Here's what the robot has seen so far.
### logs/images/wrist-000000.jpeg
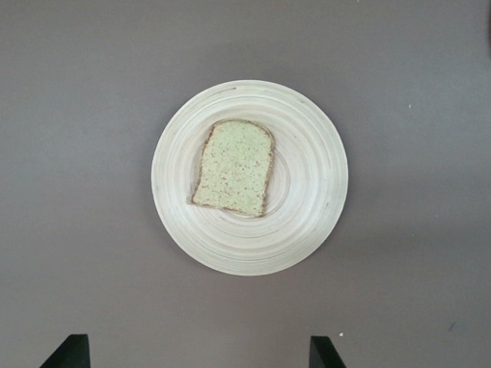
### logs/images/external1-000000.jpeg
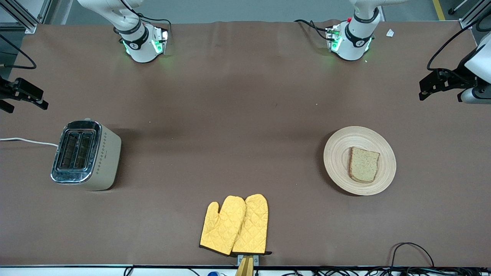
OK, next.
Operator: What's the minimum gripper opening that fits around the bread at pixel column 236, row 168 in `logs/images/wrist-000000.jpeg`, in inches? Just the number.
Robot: 4.5
